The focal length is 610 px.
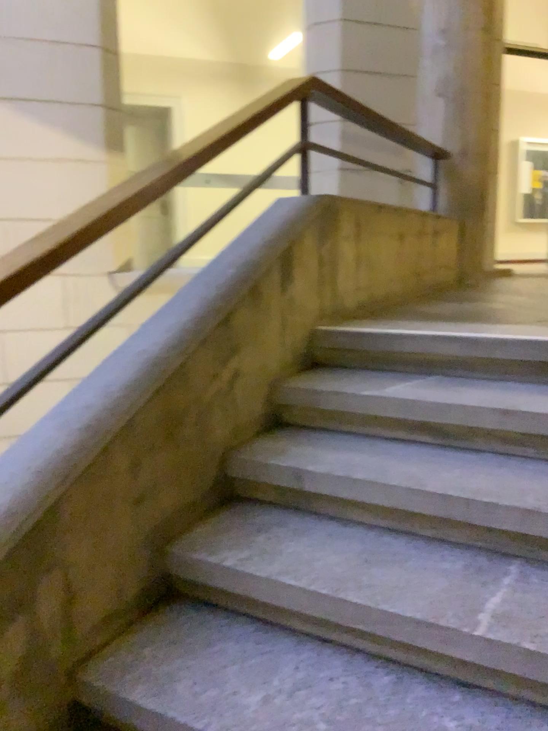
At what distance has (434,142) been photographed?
432 centimetres

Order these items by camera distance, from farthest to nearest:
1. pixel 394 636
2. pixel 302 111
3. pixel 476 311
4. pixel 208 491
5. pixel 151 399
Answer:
pixel 476 311 > pixel 302 111 > pixel 208 491 > pixel 151 399 > pixel 394 636

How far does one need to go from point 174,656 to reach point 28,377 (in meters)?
0.73

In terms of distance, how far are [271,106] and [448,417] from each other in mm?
1246

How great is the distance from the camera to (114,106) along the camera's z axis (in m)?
4.53

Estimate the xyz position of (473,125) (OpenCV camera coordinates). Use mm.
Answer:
(1529, -1763, 4660)

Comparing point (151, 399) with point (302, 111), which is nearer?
point (151, 399)

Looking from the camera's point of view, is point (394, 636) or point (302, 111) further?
point (302, 111)

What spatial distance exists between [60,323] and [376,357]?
9.86ft

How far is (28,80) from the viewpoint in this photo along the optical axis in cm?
425

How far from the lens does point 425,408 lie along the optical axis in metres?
1.89

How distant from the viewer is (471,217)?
4637 mm

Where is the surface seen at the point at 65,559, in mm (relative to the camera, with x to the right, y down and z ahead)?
(-454, 443, 1343)

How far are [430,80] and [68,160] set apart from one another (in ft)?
8.68

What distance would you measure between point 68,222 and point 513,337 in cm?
147

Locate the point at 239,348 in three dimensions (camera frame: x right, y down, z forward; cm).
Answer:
(-10, -3, 194)

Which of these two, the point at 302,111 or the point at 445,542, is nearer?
the point at 445,542

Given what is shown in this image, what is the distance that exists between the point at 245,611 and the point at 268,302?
0.98 metres

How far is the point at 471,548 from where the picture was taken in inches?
61.3

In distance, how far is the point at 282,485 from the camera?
182 cm

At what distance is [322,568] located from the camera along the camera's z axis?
148 cm

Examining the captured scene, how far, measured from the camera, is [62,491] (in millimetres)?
1343

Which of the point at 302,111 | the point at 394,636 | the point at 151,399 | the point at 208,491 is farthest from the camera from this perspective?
the point at 302,111
